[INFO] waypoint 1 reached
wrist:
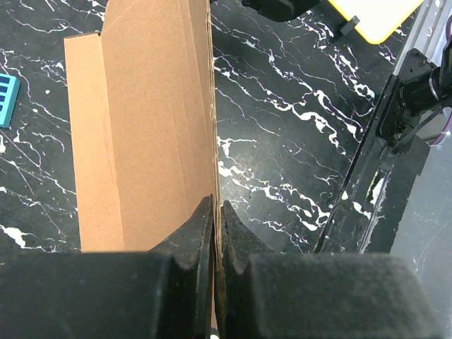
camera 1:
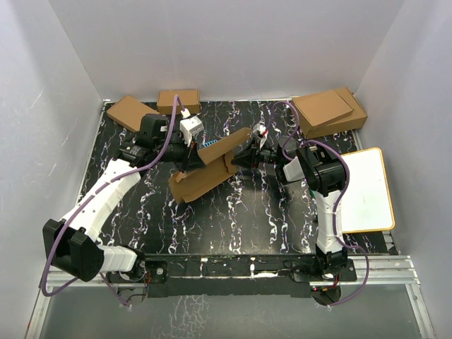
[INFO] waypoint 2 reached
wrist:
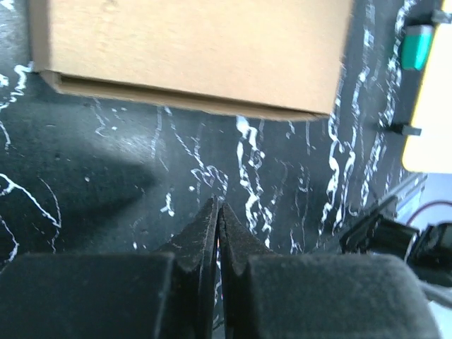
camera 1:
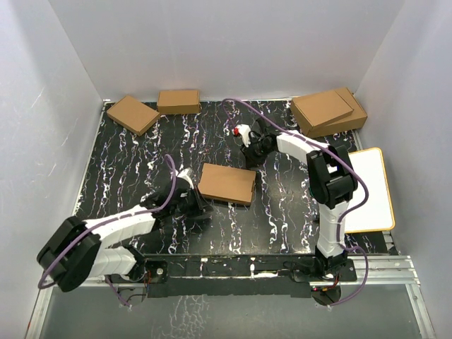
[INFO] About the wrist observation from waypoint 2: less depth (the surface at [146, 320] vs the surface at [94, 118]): surface at [146, 320]
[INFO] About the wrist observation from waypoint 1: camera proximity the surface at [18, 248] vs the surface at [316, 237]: surface at [18, 248]
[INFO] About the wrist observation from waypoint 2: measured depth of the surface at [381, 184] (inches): 17.7
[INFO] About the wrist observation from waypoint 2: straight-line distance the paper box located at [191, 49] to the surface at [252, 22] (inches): 1.7
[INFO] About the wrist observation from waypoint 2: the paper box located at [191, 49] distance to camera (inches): 5.0
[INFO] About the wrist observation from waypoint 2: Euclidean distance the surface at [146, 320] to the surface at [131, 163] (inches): 5.2
